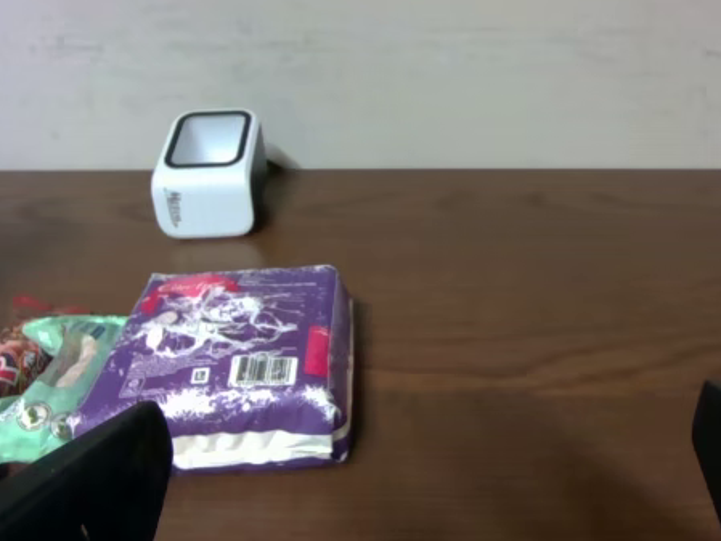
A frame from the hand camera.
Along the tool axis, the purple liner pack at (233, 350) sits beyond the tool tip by 0.146 m.
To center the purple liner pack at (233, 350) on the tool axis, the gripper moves 0.095 m left and 0.085 m down.
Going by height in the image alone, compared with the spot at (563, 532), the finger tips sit higher.
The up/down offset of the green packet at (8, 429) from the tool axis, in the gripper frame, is 0.110 m down.
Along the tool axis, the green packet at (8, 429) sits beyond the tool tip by 0.116 m.
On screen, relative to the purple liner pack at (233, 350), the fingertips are lower.
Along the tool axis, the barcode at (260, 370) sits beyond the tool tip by 0.135 m.
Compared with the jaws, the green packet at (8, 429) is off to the left.
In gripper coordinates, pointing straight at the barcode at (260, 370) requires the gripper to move down.
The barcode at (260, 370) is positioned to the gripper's left.
